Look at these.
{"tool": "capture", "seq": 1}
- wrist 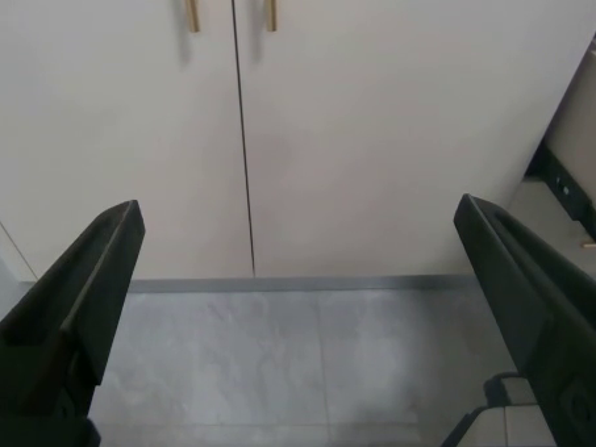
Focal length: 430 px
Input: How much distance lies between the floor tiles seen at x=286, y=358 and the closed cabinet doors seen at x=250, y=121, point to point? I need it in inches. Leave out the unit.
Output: 18.2
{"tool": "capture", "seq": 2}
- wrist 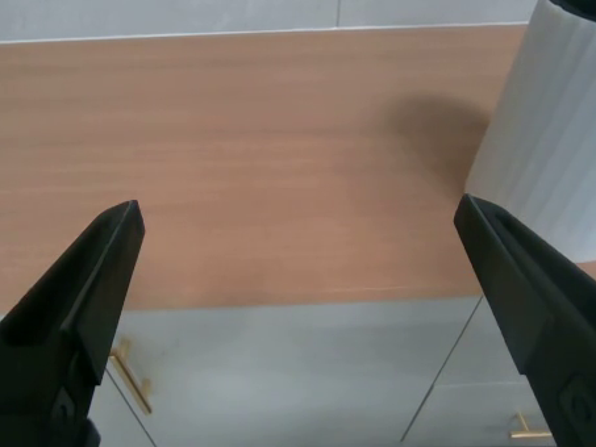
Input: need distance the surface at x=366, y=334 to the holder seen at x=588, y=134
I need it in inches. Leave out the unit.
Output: 9.9
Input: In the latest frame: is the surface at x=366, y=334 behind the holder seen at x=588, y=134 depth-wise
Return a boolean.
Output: True
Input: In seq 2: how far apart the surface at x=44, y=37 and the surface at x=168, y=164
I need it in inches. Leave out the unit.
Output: 19.9
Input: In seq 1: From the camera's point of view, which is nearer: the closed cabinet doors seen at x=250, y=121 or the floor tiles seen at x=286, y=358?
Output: closed cabinet doors
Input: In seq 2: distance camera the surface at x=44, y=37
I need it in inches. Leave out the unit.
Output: 29.1
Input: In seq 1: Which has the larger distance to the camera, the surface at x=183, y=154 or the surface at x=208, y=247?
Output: surface at x=208, y=247
